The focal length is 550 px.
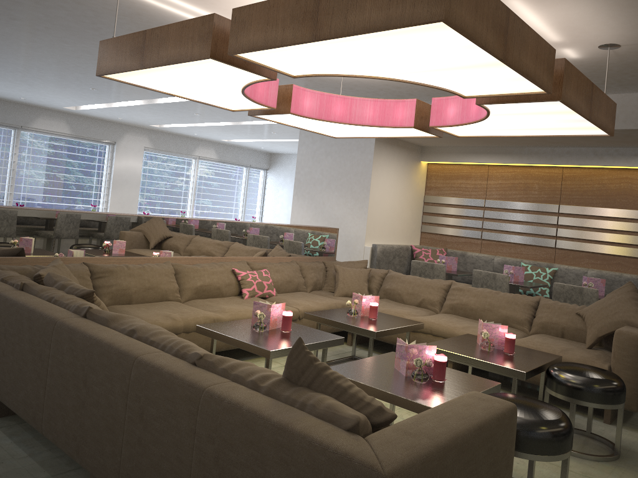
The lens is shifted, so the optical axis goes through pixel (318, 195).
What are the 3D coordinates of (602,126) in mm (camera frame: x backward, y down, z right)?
(-3506, -444, 1806)

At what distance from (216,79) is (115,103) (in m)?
6.25

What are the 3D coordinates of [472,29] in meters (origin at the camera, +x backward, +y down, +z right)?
(-2.06, -0.62, 0.57)

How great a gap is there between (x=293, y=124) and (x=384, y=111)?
0.83 m

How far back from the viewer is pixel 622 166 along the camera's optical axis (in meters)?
5.87

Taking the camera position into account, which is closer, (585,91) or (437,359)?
(437,359)

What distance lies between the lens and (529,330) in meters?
4.39

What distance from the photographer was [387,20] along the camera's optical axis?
2047 millimetres

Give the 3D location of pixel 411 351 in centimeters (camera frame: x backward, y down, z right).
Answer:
(-277, 79, 46)

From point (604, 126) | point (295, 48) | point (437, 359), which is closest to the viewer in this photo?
point (295, 48)

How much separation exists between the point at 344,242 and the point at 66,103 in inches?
213

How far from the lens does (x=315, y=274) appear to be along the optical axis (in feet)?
17.8

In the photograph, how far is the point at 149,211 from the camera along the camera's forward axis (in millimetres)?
11863

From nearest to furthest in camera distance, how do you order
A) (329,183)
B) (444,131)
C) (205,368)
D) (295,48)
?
(205,368)
(295,48)
(444,131)
(329,183)

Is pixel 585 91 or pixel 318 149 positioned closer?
pixel 585 91

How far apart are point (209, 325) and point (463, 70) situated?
6.99 feet

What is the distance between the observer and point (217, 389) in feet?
5.50

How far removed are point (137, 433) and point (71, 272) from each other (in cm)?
204

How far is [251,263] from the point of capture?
16.2 ft

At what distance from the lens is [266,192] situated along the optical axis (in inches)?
561

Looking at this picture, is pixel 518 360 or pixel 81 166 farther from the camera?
pixel 81 166

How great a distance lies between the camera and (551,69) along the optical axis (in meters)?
2.72

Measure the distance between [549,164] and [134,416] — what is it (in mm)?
5654
